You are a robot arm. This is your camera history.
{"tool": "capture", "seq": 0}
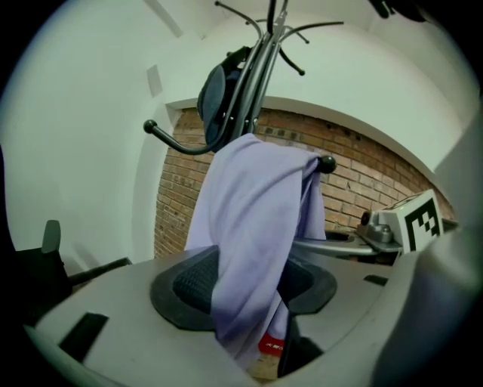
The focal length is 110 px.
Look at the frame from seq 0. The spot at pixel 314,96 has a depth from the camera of 363 millimeters.
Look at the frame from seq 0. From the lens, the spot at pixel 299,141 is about 519 millimeters away.
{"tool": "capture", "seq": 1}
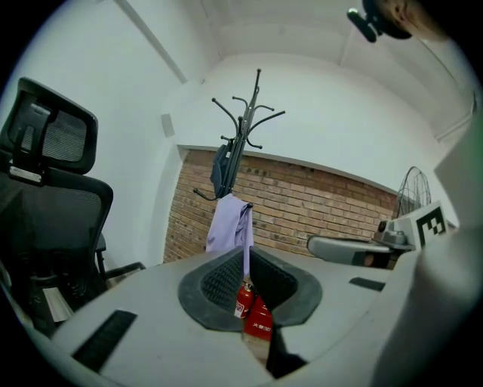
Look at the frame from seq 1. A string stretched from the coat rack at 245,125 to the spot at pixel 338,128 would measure 777 millimeters.
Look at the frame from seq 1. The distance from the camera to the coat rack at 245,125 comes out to 510 millimeters.
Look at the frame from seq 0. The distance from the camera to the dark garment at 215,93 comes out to 131 millimeters.
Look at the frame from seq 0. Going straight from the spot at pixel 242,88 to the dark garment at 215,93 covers 58 millimeters.
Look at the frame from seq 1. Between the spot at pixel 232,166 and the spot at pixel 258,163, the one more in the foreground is the spot at pixel 232,166.
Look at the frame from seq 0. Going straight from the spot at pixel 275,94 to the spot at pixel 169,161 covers 792 millimeters.
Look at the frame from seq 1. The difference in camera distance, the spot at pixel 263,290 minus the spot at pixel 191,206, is -930 millimeters.
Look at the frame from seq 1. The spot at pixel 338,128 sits 670 millimeters from the camera.
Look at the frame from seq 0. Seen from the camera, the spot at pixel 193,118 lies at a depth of 693 millimeters.
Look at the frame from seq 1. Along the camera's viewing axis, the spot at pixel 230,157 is 508 millimeters out.
